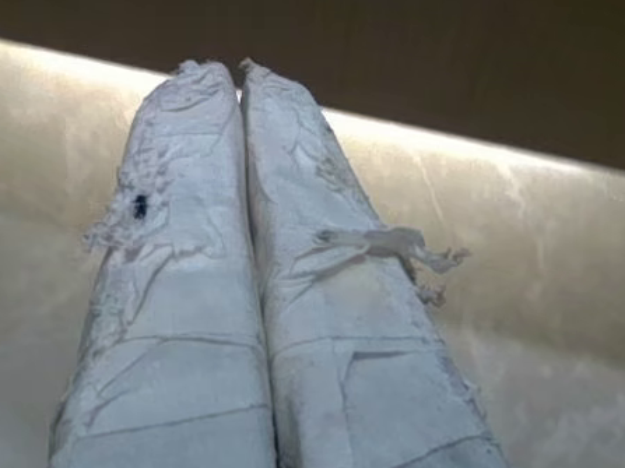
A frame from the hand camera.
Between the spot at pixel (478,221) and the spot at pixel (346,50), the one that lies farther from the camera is the spot at pixel (478,221).
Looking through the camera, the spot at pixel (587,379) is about 88 centimeters away.
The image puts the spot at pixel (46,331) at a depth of 85 centimeters.
